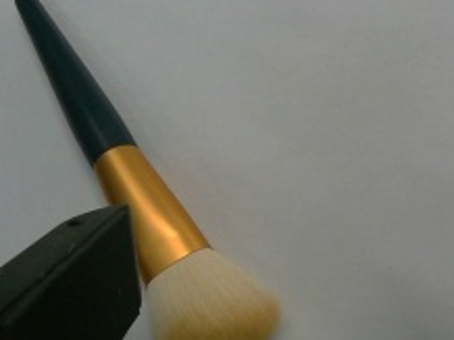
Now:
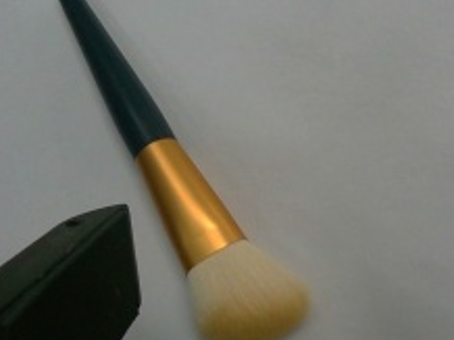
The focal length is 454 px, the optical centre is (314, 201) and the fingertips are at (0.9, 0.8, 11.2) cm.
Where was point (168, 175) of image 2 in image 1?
[127, 182]
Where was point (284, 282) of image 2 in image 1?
[251, 292]
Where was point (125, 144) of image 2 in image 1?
[83, 152]
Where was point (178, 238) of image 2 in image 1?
[137, 247]
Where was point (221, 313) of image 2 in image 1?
[181, 328]
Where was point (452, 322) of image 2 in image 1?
[437, 331]
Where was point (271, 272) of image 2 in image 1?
[238, 282]
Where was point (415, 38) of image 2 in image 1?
[389, 40]
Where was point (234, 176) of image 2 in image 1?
[199, 183]
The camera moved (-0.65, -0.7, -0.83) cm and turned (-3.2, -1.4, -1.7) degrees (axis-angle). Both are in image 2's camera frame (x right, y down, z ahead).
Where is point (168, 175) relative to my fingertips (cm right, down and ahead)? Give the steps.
Match in image 1: (127, 182)
Lens distortion: small
Corrected for the turn = (127, 182) rotated by (3.2, 1.4, 1.7) degrees = (140, 151)
Parallax in x = 140 - 168 = -28 px
Pixels from centre = 140 - 314 = -174 px
Depth = (focal length * move right - pixels from centre * move ahead) / parallax = (454 * (-0.65) - (-174) * (-0.83)) / (-28) = (-295.1 - 144.42) / (-28) = -439.52 / (-28) = 15.7 cm
Right of the camera = (x - centre x) * depth / focal length = (168 - 314) * 15.7 / 454 = -5.0 cm
Down from the camera = (y - centre y) * depth / focal length = (175 - 201) * 15.7 / 454 = -0.9 cm
Offset = (right, down, depth) - fingertips = (-5.0, -0.9, 15.7) - (0.9, 0.8, 11.2) = (-5.9, -1.7, 4.5) cm
Between the fingers? no
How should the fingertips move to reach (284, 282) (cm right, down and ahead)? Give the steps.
Match in image 1: (251, 292)
Lens distortion: small
Corrected for the turn = (251, 292) rotated by (3.2, 1.4, 1.7) degrees = (261, 264)
Parallax in x = 261 - 284 = -23 px
Pixels from centre = 261 - 314 = -53 px
Depth = (focal length * move right - pixels from centre * move ahead) / parallax = (454 * (-0.65) - (-53) * (-0.83)) / (-23) = (-295.1 - 43.99) / (-23) = -339.09 / (-23) = 14.7 cm
Right of the camera = (x - centre x) * depth / focal length = (284 - 314) * 14.7 / 454 = -1.0 cm
Down from the camera = (y - centre y) * depth / focal length = (282 - 201) * 14.7 / 454 = 2.6 cm
Offset = (right, down, depth) - fingertips = (-1.0, 2.6, 14.7) - (0.9, 0.8, 11.2) = (-1.9, 1.8, 3.5) cm
Between the fingers? no
